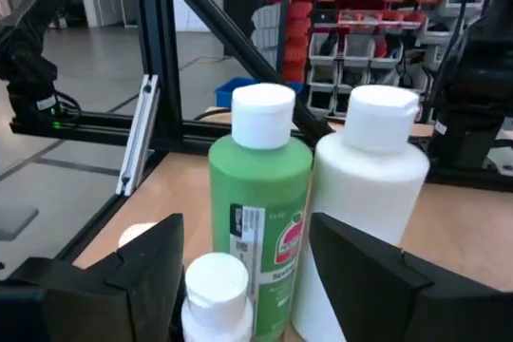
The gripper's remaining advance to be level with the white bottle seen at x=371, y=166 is 29 mm.
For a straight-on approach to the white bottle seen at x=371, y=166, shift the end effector 56 mm right and 12 mm up.
